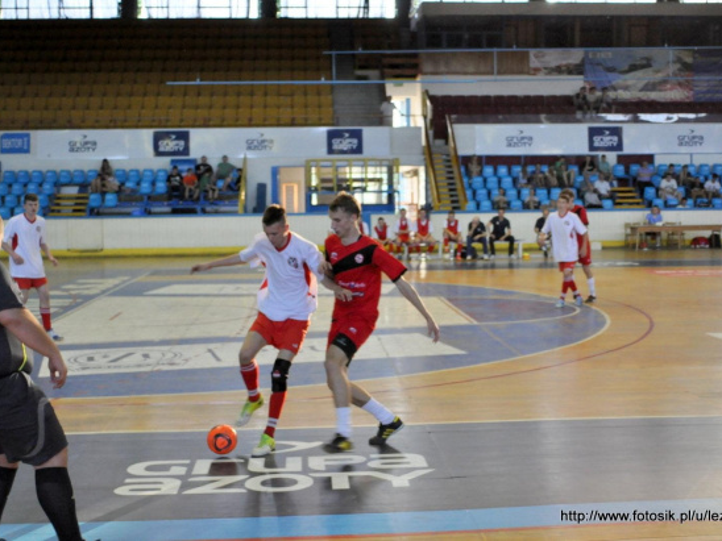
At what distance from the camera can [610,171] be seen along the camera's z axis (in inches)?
1328

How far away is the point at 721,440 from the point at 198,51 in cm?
3738

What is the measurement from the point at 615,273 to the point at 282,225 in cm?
1577

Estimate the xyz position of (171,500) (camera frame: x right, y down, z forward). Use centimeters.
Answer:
(-109, 134, 511)

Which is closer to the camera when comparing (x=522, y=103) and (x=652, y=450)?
(x=652, y=450)

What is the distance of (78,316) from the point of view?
14.2 m

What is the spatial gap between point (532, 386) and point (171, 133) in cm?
2848

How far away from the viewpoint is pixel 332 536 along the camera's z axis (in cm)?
447

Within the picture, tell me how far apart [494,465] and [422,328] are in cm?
661

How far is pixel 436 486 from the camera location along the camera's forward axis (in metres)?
5.23

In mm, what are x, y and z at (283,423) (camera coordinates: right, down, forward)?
(-613, 1216, 7007)

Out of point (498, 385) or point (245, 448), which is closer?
point (245, 448)

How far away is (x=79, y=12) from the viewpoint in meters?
45.8

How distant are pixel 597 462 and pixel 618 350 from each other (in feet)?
15.9

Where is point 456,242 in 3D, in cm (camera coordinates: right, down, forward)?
(293, -85, 2693)

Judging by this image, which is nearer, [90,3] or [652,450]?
[652,450]

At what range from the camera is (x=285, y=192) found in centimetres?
3589

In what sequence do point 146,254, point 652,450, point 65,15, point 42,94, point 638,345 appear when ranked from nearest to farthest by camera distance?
point 652,450 < point 638,345 < point 146,254 < point 42,94 < point 65,15

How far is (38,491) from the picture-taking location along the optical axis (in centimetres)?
418

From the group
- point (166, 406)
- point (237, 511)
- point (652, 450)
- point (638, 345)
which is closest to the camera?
point (237, 511)

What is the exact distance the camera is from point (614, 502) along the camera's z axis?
485 cm

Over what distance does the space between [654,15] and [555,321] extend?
28672 millimetres

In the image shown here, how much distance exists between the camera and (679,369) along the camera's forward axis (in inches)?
353
